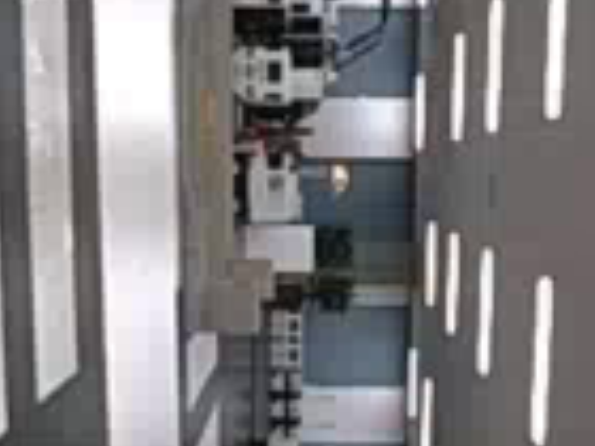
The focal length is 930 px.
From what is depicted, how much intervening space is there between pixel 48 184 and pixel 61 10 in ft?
2.366

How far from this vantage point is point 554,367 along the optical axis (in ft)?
21.291

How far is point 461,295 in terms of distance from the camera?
35.196 ft

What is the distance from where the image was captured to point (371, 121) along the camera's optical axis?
12167 mm

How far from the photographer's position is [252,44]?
9533 mm

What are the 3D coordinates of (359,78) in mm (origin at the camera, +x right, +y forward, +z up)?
(812, 12245, 1845)

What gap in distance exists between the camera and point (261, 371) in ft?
41.436

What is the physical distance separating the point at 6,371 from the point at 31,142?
0.838 m

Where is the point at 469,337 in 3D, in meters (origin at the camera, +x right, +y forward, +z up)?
(1.896, 10.029, -1.277)

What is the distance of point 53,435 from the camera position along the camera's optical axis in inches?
136.98

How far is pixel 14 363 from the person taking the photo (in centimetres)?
309.0

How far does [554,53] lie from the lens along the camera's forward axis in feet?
22.026

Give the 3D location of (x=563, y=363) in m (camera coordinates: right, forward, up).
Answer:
(1.833, 6.246, -0.974)

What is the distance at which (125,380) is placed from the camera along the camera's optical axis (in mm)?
1373
